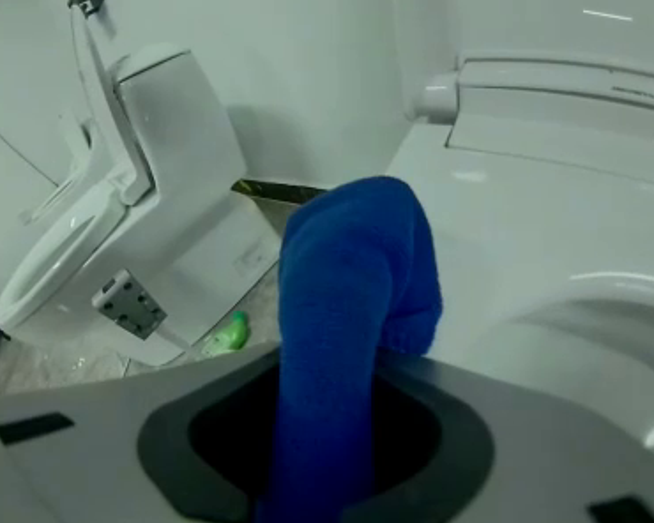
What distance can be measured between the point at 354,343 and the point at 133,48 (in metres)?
1.296

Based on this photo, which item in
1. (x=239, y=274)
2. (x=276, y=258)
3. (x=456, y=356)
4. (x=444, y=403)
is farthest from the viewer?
(x=276, y=258)

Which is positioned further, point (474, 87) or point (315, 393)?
point (474, 87)

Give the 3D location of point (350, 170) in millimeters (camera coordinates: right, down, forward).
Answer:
(64, -237, 669)

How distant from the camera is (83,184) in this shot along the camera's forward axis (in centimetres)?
97.2

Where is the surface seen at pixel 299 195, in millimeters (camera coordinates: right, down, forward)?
(-97, -232, 912)

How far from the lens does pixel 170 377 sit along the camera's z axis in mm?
74

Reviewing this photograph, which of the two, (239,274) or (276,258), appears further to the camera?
(276,258)

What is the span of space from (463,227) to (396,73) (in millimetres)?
411

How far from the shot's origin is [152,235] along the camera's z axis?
492 millimetres

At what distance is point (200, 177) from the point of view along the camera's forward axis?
0.506m

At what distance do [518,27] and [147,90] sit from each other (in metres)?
0.546

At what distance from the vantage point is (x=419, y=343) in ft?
0.389

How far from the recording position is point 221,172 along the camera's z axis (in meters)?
0.540

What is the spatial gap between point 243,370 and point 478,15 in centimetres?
28.2

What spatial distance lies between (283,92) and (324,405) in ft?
2.237

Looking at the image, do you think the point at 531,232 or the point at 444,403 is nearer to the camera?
the point at 444,403

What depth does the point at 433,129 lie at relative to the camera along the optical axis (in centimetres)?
18.6

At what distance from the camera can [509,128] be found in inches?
6.26

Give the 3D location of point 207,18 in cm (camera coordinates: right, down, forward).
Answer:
(-30.9, -60.9, 47.2)

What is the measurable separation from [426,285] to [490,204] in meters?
0.072

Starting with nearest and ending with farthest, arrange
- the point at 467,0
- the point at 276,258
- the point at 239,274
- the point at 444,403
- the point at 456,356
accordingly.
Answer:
1. the point at 444,403
2. the point at 456,356
3. the point at 467,0
4. the point at 239,274
5. the point at 276,258

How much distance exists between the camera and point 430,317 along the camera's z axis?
0.118 meters
